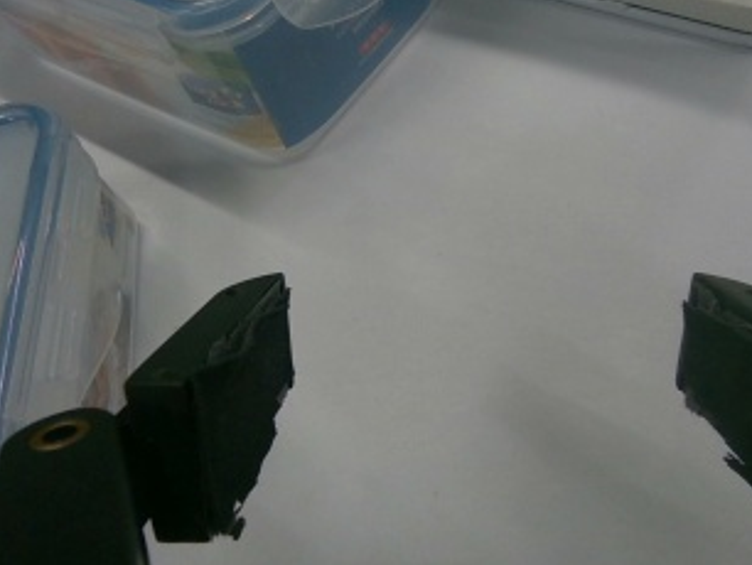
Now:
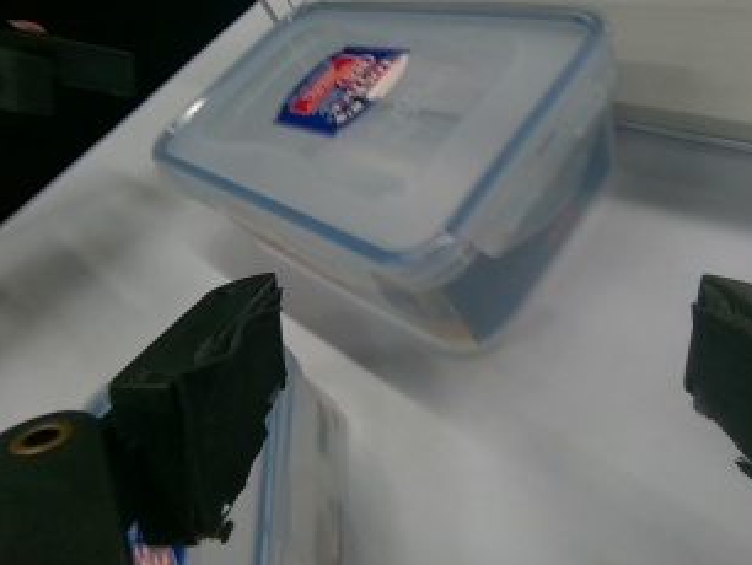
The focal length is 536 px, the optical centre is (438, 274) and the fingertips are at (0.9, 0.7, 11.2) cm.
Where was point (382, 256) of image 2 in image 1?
[170, 4]
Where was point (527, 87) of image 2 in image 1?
out of view
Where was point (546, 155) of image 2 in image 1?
out of view
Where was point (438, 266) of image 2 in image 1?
[232, 21]
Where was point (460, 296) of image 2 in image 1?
[262, 76]
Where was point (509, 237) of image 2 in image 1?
[315, 10]
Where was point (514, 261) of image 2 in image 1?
[323, 51]
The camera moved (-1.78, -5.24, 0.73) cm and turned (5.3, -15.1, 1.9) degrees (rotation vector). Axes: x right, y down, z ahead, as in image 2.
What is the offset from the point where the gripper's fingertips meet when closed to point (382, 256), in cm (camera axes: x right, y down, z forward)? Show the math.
Same point in image 1: (170, 4)
Lens distortion: small
Without the rotation = (170, 4) rotated by (-5.3, 15.1, -1.9) degrees = (329, 90)
Shift in y = 90 − 256 = -166 px
Pixels from centre = 90 − 274 = -184 px
Depth = (focal length × move down − pixels from centre × move ahead) ÷ shift = (536 × (-5.24) − (-184) × 0.73) ÷ (-166) = (-2808.64 − (-134.32)) ÷ (-166) = -2674.32 ÷ (-166) = 16.1 cm
Right of the camera = (x − centre x) × depth ÷ focal length = (382 − 438) × 16.1 ÷ 536 = -1.7 cm
Down from the camera = (y − centre y) × depth ÷ focal length = (256 − 274) × 16.1 ÷ 536 = -0.5 cm
From the fingertips = (right, down, depth) − fingertips = (-1.7, -0.5, 16.1) − (0.9, 0.7, 11.2) = (-2.6, -1.2, 4.9) cm
Between the fingers? no
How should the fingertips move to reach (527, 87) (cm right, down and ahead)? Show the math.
Same point in image 1: out of view, so can't triangulate
Depth by eye ≈ 17.7 cm
Right of the camera = (x − centre x) × depth ÷ focal length = (527 − 438) × 17.7 ÷ 536 = 2.9 cm
Down from the camera = (y − centre y) × depth ÷ focal length = (87 − 274) × 17.7 ÷ 536 = -6.2 cm
From the fingertips = (right, down, depth) − fingertips = (2.9, -6.2, 17.7) − (0.9, 0.7, 11.2) = (2.0, -6.9, 6.5) cm
Between the fingers? no
